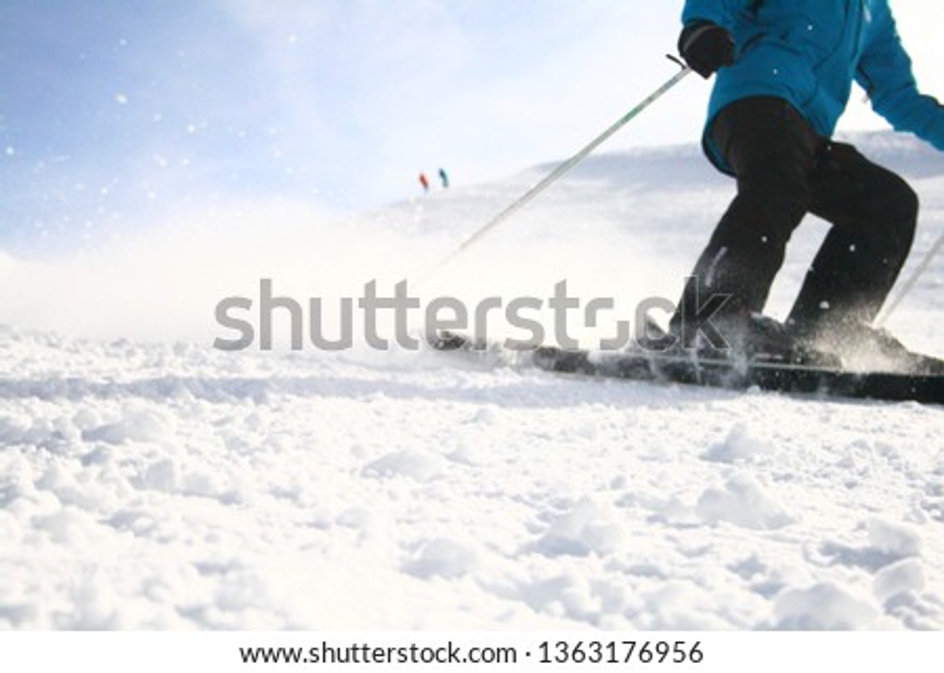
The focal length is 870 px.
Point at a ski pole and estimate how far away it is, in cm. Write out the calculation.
Pixel: (559, 170)
Endpoints: (420, 281), (689, 68)
Apparent span = √((689 − 420)² + (281 − 68)²) = 343 px
Real span ≈ 102.1 cm
Distance = focal length × real span ÷ apparent span = 870 × 102.1 ÷ 343 = 259.0 cm
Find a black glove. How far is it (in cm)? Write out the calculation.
Pixel: (705, 47)
Endpoints: (682, 30), (731, 63)
Apparent span = √((731 − 682)² + (63 − 30)²) = 59 px
Real span ≈ 13.8 cm
Distance = focal length × real span ÷ apparent span = 870 × 13.8 ÷ 59 = 203.5 cm
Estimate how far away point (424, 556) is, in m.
1.043
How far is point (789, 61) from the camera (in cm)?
218.0
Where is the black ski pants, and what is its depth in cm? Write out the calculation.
Pixel: (783, 204)
Endpoints: (722, 112), (875, 315)
Apparent span = √((875 − 722)² + (315 − 112)²) = 254 px
Real span ≈ 65.4 cm
Distance = focal length × real span ÷ apparent span = 870 × 65.4 ÷ 254 = 224.0 cm
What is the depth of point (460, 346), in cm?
223.3
